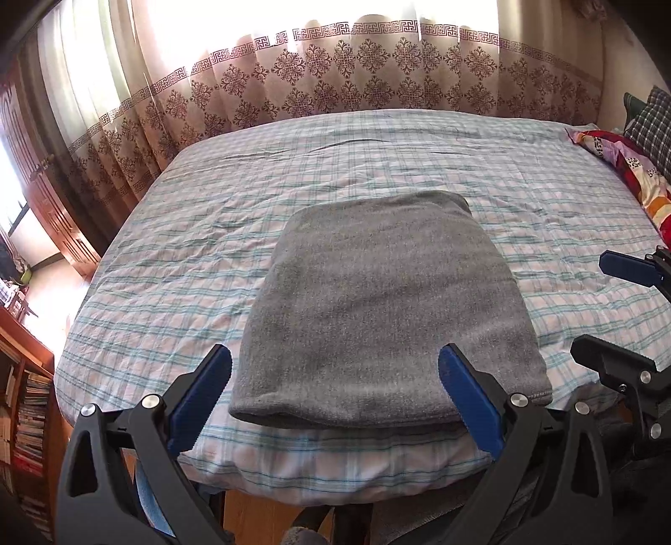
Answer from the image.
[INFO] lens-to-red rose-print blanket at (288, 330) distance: no red rose-print blanket visible
[INFO] plaid bed position in the image: (168, 285)
[INFO] camera range to the point at (367, 466): 14.5 cm
